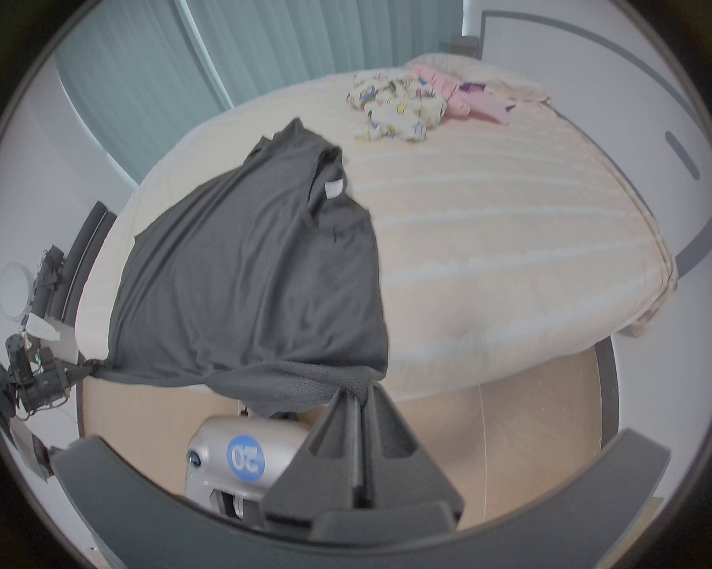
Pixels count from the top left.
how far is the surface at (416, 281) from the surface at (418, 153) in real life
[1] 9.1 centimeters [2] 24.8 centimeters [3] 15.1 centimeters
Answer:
[2] 24.8 centimeters
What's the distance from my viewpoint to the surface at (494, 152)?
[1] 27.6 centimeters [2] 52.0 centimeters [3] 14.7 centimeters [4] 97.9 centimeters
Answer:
[1] 27.6 centimeters
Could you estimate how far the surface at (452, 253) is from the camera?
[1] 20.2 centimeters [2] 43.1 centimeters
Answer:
[1] 20.2 centimeters
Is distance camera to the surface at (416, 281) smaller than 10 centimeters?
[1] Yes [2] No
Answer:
[2] No
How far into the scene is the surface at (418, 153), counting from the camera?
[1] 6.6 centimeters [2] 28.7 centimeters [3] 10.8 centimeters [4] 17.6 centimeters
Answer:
[2] 28.7 centimeters
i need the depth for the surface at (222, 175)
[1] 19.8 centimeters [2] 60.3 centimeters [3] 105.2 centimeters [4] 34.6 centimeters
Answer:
[4] 34.6 centimeters
